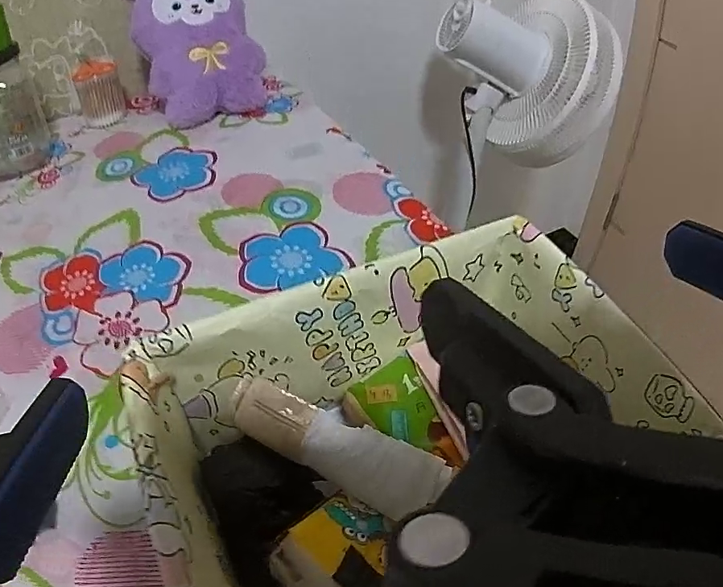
(1) What is the depth value of the surface at <251, 75>? (Unit: metres) Leave out the unit.
Solution: 0.503
(2) Which is closer to where the photo was taken from, the surface at <301, 298> or the surface at <305, 388>?
Solution: surface at <301, 298>
(3) Estimate the extra distance from the camera to the surface at <324, 80> compared with the surface at <98, 529>. (Unit: metres) Leave out the unit.
Solution: 0.498
(4) How far is the surface at <525, 388> from me, looking through this camera? (Unit: metres) Leave out the unit.
Solution: 0.073
(5) Looking at this photo, what's the depth of the surface at <523, 39>? (Unit: metres) Leave out the unit.
Solution: 0.612
